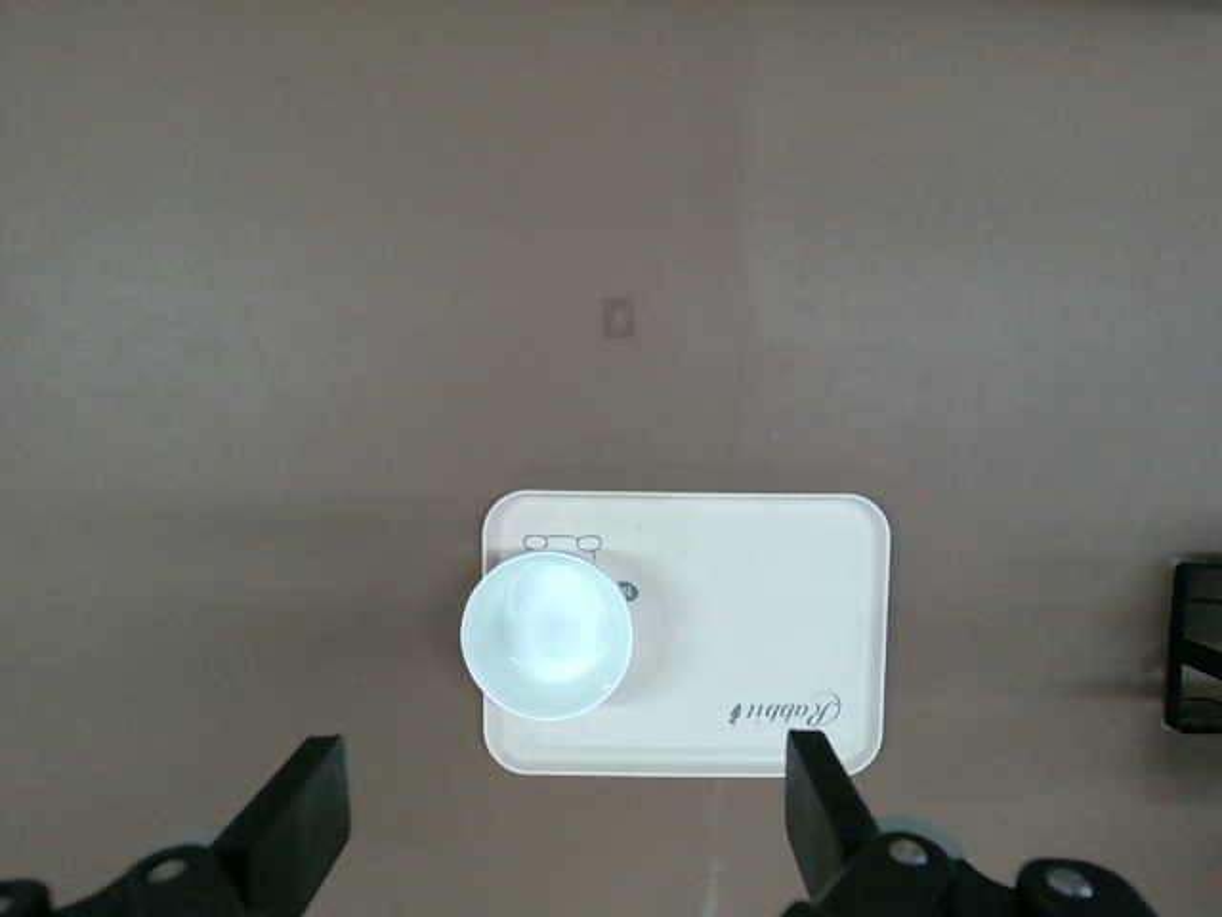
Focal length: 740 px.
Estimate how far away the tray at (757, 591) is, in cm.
57.7
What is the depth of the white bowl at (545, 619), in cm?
51.8
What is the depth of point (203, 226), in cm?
54.7
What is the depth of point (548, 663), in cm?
55.3
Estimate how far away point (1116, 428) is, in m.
0.56
